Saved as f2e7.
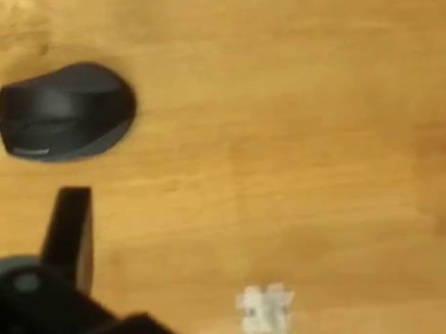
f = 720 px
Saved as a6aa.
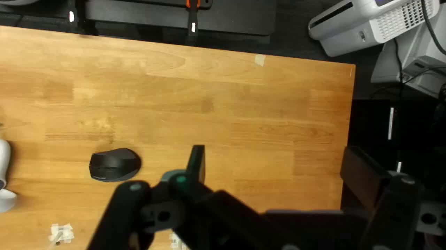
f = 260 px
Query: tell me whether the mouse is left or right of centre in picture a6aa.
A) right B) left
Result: B) left
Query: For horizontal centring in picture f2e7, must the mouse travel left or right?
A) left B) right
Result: B) right
